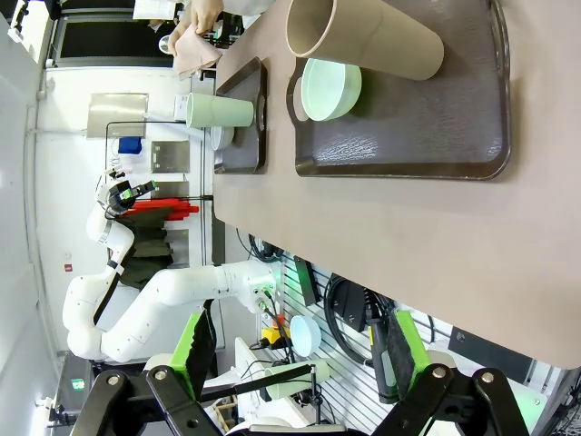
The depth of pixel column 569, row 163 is 20.7 centimeters.
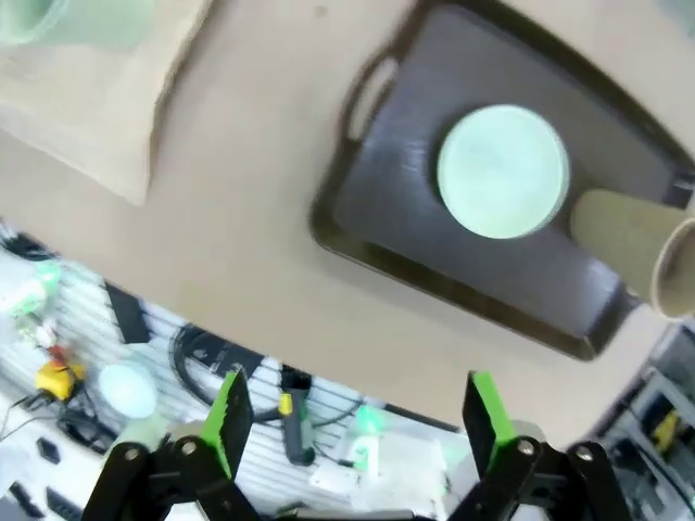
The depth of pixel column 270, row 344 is 43.2 centimeters.
